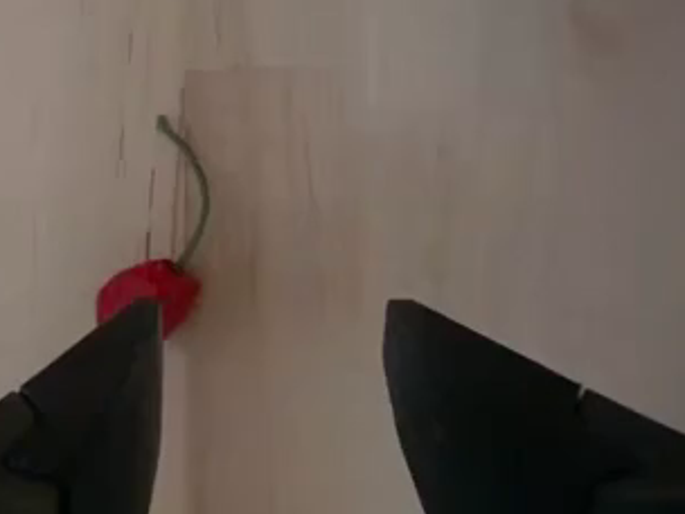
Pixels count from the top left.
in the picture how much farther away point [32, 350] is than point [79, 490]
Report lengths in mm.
133

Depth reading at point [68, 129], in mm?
188

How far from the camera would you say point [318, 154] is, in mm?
186

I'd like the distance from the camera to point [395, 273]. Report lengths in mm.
188

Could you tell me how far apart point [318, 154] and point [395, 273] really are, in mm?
35

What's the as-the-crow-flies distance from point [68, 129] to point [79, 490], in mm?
148

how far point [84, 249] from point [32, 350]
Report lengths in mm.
33

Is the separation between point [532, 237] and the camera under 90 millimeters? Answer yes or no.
No.

